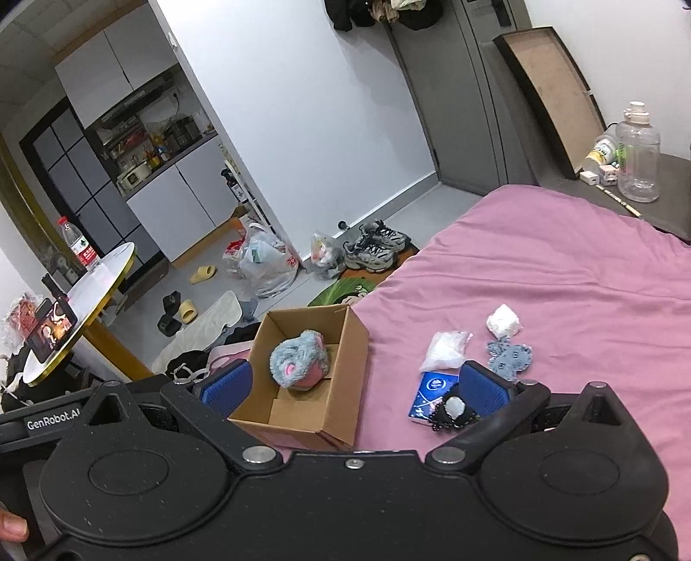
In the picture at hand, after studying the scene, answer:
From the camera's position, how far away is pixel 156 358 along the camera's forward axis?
1541 millimetres

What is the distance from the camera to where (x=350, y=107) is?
131.8 cm

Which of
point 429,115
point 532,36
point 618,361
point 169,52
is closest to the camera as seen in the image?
point 618,361

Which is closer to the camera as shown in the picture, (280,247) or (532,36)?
(532,36)

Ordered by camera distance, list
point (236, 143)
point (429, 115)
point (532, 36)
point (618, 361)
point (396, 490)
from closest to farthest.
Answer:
point (396, 490), point (618, 361), point (532, 36), point (236, 143), point (429, 115)

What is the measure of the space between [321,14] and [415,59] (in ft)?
1.603

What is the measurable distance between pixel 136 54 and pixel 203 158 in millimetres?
1075

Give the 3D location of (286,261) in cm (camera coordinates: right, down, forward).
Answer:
(-31.8, -10.3, 148.3)

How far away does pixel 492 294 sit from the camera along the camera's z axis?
48.1 centimetres

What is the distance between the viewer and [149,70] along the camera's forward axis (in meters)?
1.626

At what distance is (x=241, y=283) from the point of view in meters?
1.745

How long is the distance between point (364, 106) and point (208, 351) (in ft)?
4.295

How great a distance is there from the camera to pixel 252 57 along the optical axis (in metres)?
1.011

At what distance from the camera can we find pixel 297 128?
1252 millimetres

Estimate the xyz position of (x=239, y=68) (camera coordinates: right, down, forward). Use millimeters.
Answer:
(-458, -852, 1009)

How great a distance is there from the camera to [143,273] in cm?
259.7

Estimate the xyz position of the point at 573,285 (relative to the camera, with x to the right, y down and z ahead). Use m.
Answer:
(0.332, 0.003, 0.410)

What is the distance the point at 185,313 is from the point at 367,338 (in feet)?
5.118

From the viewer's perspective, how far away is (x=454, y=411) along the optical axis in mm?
344

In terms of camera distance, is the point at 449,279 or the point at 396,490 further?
the point at 449,279

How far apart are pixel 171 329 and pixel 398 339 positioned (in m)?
1.646

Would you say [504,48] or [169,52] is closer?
[504,48]

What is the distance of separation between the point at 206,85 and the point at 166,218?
1.464 m
